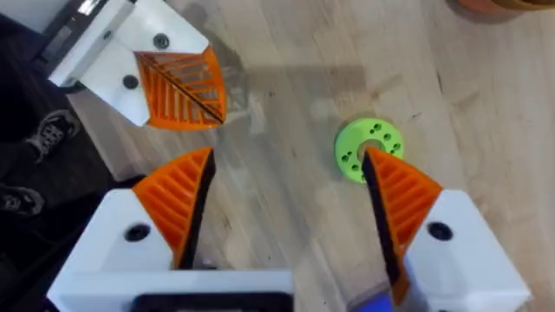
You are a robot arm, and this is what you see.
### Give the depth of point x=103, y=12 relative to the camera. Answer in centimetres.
19.9 cm

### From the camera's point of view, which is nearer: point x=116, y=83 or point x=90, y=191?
Point x=116, y=83

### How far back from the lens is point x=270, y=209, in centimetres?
45.2 cm

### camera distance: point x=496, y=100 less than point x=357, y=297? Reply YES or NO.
YES

